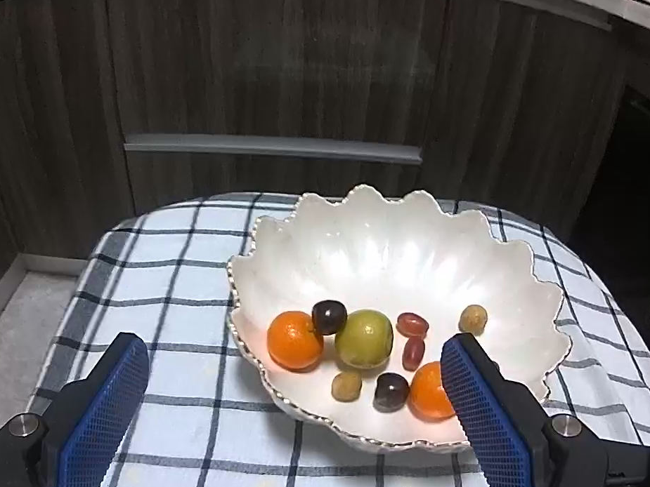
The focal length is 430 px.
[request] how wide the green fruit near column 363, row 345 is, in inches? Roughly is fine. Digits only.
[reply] 2
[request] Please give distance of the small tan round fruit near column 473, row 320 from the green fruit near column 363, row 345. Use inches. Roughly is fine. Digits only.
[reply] 4
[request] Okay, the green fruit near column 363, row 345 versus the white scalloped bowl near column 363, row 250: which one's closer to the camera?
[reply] green fruit
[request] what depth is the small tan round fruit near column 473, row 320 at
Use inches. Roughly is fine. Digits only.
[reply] 14
